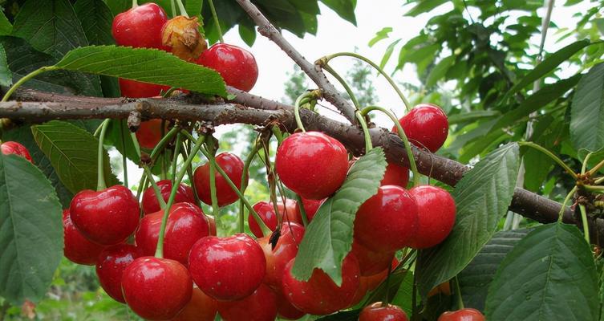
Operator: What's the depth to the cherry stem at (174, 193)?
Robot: The camera is 12.5 inches from the cherry stem at (174, 193).
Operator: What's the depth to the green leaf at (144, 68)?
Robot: The camera is 12.1 inches from the green leaf at (144, 68).
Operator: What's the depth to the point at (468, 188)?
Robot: The camera is 13.2 inches from the point at (468, 188).
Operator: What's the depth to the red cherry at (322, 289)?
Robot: The camera is 11.9 inches from the red cherry at (322, 289).
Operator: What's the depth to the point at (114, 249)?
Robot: The camera is 12.9 inches from the point at (114, 249).
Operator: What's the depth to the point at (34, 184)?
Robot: The camera is 11.1 inches from the point at (34, 184).
